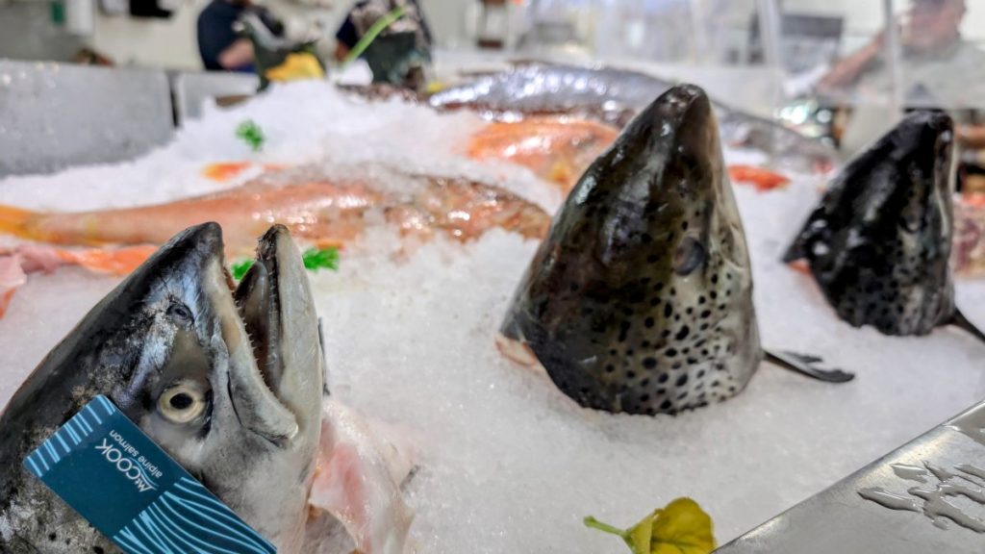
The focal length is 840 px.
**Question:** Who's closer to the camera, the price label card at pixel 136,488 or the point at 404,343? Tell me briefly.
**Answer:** The price label card at pixel 136,488, I think.

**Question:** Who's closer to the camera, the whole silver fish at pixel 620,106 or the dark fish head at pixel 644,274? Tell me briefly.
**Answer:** The dark fish head, I think.

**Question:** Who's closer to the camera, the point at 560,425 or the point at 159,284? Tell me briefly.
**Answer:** The point at 159,284, I think.

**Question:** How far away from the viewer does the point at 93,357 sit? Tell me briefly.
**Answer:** 30.5 cm or so.

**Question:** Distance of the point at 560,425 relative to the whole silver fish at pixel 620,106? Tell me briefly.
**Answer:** About 73.3 cm, straight-line.

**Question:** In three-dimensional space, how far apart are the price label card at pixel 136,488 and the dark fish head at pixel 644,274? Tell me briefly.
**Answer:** They're about 26.0 cm apart.

